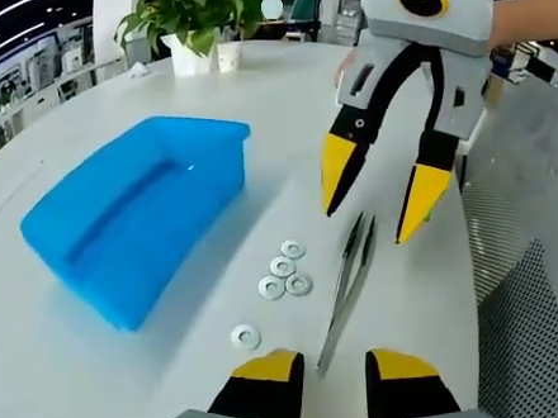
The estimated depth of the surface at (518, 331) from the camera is 0.11 metres.
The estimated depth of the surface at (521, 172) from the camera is 0.18 metres.
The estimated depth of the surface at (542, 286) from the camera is 0.11 metres.
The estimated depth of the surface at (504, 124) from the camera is 0.23 metres.
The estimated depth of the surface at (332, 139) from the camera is 0.16 metres.
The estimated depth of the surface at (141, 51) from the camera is 2.03 metres.
